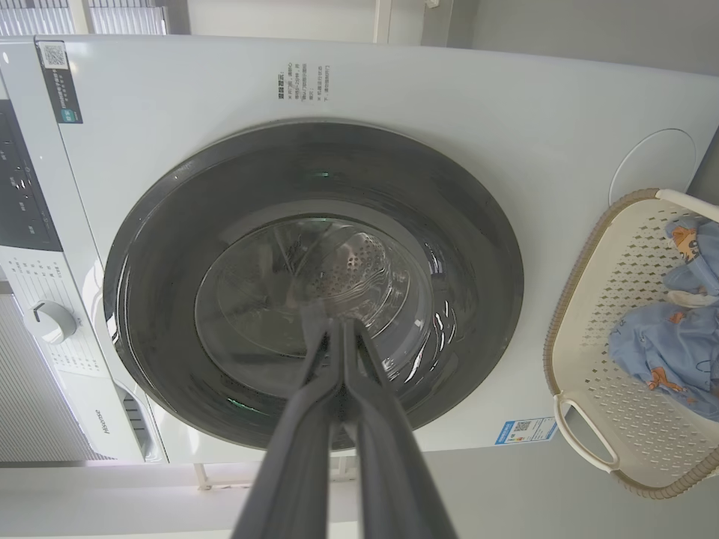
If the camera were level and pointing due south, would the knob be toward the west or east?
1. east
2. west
1
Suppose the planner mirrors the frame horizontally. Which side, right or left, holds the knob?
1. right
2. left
1
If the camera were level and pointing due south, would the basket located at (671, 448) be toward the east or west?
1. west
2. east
1
